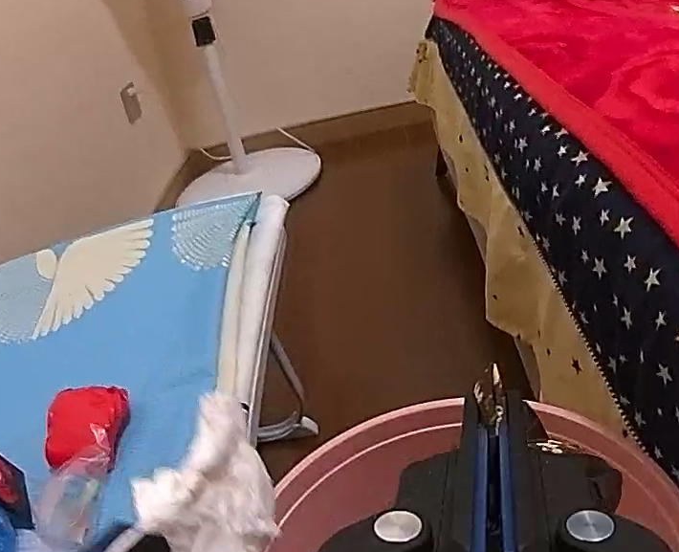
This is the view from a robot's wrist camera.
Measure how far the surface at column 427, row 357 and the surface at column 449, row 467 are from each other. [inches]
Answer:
roughly 33.6 inches
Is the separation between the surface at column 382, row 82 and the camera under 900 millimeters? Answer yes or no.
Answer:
no
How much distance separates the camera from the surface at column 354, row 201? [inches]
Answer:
Close to 55.6 inches.
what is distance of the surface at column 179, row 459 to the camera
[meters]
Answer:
It's 0.358 meters away.
